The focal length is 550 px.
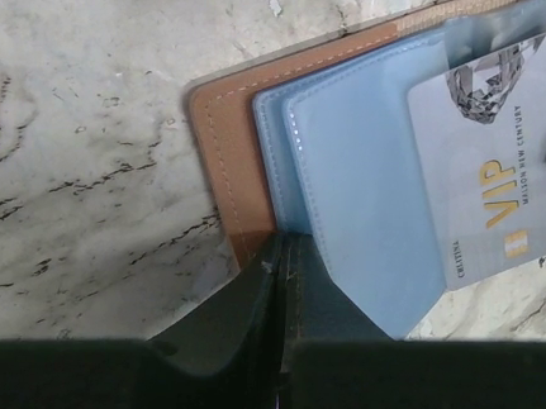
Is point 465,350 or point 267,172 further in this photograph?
point 267,172

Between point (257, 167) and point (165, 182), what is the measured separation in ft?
0.07

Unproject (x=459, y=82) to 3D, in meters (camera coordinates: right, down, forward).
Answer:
(0.052, -0.034, 0.149)

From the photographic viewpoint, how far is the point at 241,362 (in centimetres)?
6.8

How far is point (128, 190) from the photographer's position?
12.9 centimetres

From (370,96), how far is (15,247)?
3.58 inches

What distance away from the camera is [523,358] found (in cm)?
3.3

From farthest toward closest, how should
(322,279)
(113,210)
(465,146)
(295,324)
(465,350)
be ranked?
1. (465,146)
2. (113,210)
3. (322,279)
4. (295,324)
5. (465,350)

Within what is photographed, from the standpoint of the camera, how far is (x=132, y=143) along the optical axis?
0.12m

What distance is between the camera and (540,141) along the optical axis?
165 mm

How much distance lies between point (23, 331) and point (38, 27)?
0.228 feet

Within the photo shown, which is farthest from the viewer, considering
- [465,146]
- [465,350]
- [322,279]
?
[465,146]

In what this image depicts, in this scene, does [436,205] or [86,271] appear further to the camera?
[436,205]

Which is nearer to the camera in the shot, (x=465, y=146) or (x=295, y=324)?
(x=295, y=324)

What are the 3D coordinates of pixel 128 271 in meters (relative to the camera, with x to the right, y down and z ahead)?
(-0.035, 0.016, 0.138)

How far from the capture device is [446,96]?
0.15 meters

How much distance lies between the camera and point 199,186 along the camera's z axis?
13.7 cm

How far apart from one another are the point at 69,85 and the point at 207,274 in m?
0.06

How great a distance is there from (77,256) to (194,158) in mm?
35

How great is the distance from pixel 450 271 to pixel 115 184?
0.375ft

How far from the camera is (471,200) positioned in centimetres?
17.1

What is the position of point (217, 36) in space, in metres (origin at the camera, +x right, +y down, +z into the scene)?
(-0.012, -0.038, 0.123)

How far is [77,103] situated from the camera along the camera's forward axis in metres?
0.12
